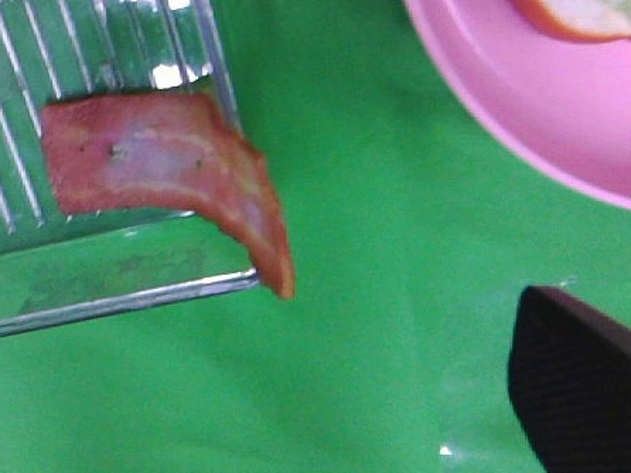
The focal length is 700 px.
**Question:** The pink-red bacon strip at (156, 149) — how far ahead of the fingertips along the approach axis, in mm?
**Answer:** 123 mm in the pointing direction.

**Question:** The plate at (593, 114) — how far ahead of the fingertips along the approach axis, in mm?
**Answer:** 115 mm in the pointing direction.

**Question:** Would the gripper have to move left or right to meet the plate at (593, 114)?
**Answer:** Pretty sure it's right.

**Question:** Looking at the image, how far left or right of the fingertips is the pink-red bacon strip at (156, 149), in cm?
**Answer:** Maybe 2.4 cm left.

